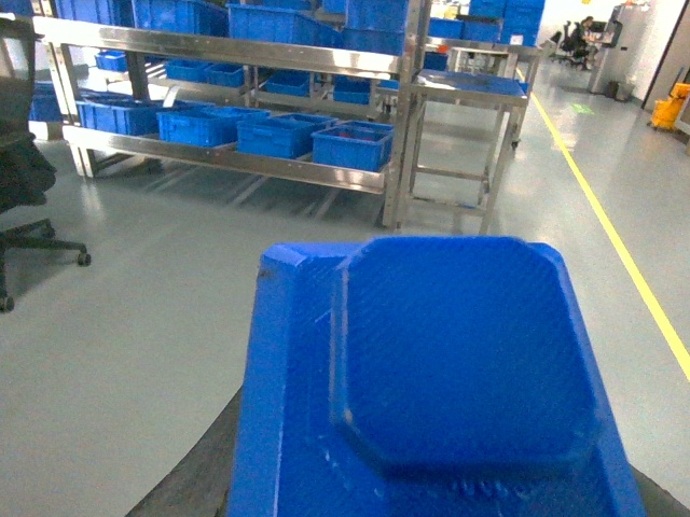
> At what distance from the camera does point (567, 323) appear?
About 6.2 cm.
> At what distance from the camera does point (85, 123) appear?
About 245.0 cm.
> At what distance from the camera does point (247, 19) appear?
About 201.9 cm.
> At what distance from the camera does point (300, 26) appear?
About 206.6 cm.
> At what distance from the camera does point (380, 306) appear?
About 6.2 cm.
> At what distance from the camera does point (315, 312) appear?
About 6.5 cm.
